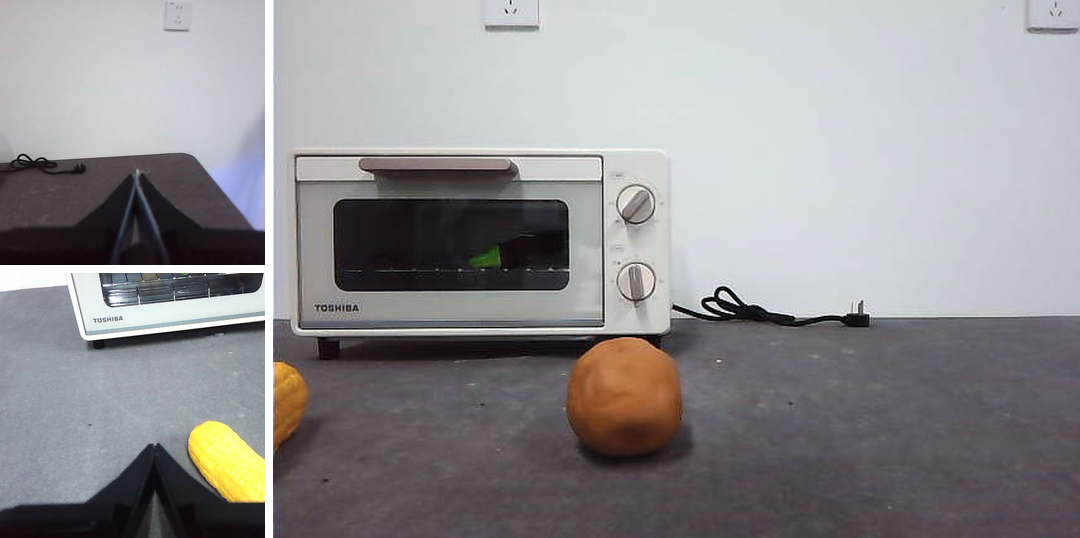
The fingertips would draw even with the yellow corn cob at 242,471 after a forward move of 5.4 cm.
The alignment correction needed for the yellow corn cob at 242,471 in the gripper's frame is 6.2 cm to the right and 4.4 cm down.
